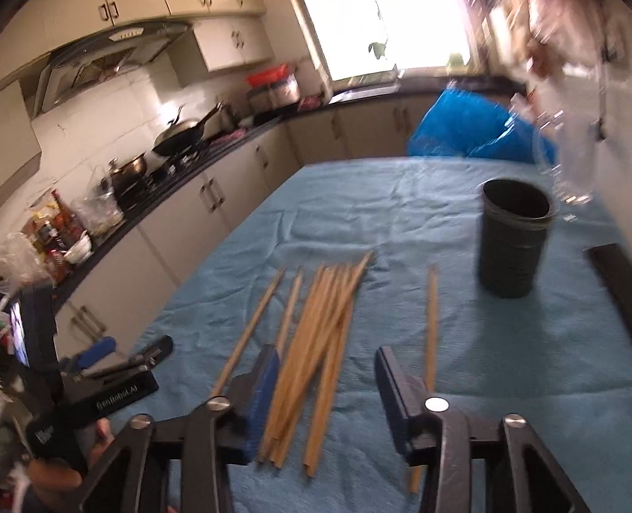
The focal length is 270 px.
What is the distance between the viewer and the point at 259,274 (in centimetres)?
36.9

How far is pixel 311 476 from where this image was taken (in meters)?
0.15

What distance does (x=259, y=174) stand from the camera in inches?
57.74

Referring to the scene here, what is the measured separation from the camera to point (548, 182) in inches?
14.74

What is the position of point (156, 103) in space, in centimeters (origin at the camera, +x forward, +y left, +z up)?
(130.6, 100.9, 99.7)

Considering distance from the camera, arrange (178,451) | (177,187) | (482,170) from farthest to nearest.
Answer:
(177,187) > (482,170) > (178,451)

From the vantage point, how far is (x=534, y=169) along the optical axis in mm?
420

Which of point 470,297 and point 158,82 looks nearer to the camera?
point 470,297

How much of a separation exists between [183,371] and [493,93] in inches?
62.66

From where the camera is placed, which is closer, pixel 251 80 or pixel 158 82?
pixel 158 82

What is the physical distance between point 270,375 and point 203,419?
37mm

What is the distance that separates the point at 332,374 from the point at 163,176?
122.4 centimetres

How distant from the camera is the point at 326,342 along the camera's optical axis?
25.2 cm

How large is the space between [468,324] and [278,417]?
7.66 inches

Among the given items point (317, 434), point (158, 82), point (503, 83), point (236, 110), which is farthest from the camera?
point (236, 110)

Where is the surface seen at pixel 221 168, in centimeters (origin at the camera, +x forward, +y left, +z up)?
(121.9, 45.7, 43.1)

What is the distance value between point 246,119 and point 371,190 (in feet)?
5.13

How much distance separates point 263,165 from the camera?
1.49 meters

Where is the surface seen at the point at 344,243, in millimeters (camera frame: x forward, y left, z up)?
(373, -39, 18)

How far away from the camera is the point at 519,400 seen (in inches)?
5.89

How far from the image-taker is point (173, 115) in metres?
1.44

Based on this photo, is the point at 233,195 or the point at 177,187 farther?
the point at 233,195

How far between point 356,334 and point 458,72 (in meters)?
2.00
